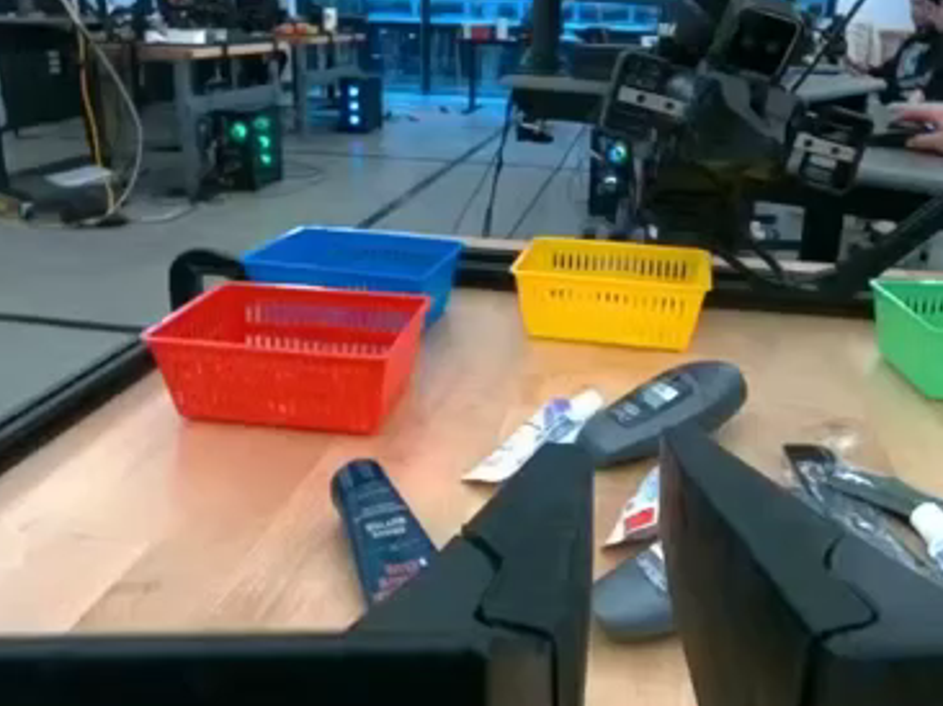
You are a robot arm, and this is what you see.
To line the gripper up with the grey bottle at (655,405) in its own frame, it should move 0.06 metres to the right and 0.17 metres down.
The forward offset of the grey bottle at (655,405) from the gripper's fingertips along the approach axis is 0.35 metres.
